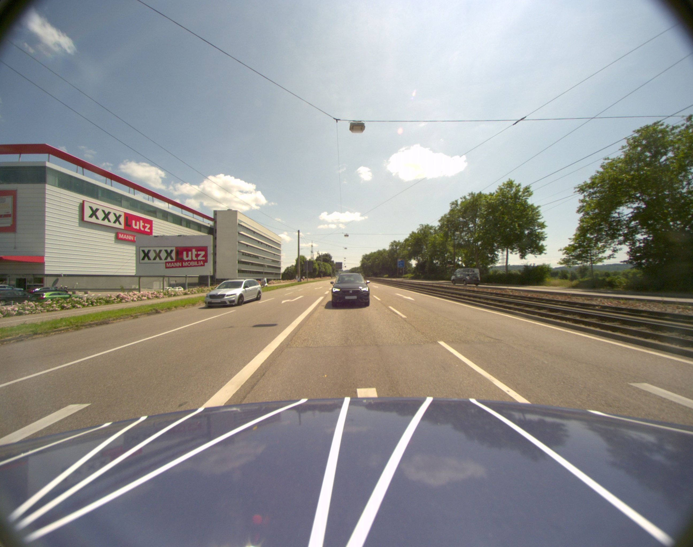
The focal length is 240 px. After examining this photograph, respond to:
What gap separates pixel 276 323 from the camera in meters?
8.64

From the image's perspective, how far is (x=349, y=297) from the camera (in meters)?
11.5

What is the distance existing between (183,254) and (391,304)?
23453 mm

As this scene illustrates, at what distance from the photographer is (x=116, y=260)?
5960cm

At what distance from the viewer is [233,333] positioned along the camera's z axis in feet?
23.4

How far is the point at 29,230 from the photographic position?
46.2m

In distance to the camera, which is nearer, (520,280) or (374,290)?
(374,290)

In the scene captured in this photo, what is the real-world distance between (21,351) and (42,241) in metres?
64.5

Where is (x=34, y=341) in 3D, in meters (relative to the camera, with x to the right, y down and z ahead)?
(-8.76, 1.83, 6.80)

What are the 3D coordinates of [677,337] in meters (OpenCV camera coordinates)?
(8.73, 1.62, 6.45)

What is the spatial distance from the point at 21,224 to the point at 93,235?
32.0 feet

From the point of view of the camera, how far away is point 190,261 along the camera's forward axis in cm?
2544

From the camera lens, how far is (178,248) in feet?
83.4

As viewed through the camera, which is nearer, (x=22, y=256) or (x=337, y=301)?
(x=337, y=301)

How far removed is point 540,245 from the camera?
123 feet

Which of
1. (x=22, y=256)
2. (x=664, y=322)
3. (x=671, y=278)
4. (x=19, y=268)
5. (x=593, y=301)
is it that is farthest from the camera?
(x=19, y=268)

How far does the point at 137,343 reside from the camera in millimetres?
6475

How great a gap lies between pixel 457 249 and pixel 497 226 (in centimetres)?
1090

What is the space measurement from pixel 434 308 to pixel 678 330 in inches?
277

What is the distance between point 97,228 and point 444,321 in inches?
3035

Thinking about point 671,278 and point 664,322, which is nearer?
point 664,322

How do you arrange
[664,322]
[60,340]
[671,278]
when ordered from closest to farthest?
[60,340], [664,322], [671,278]

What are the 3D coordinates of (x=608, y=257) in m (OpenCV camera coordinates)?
(26.72, -1.91, 24.93)
